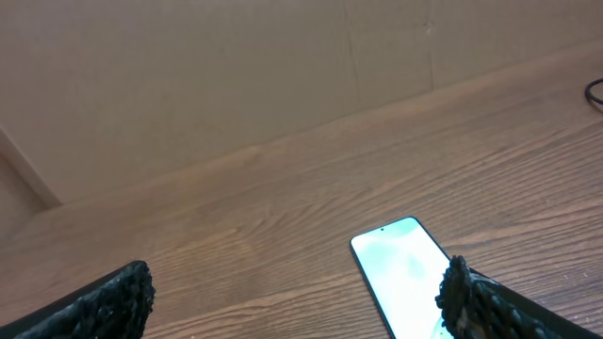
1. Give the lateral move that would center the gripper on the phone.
3.7 in to the right, roughly.
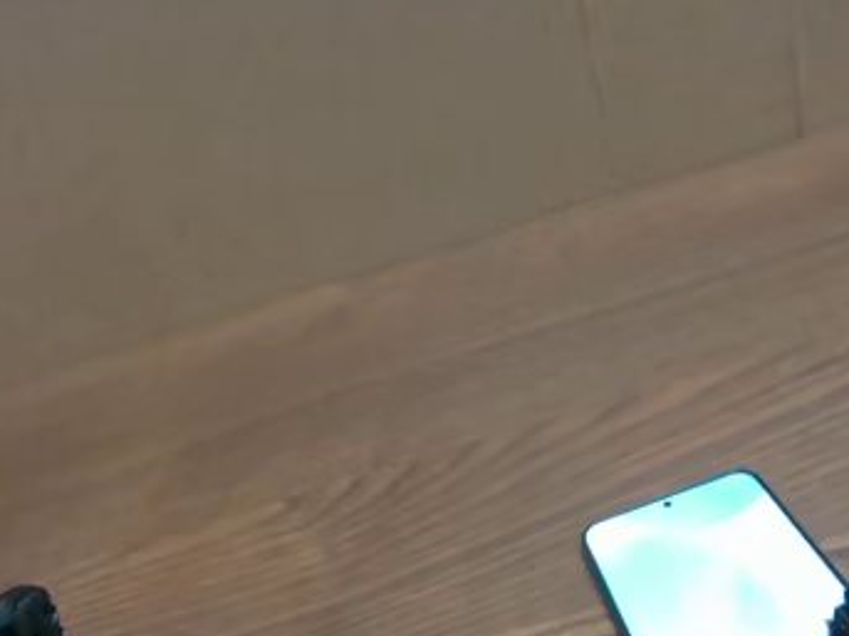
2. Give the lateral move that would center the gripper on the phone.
3.7 in to the right, roughly.
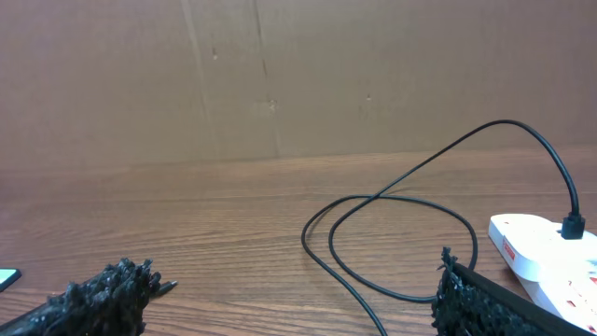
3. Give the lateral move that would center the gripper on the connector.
9.4 in to the right, roughly.
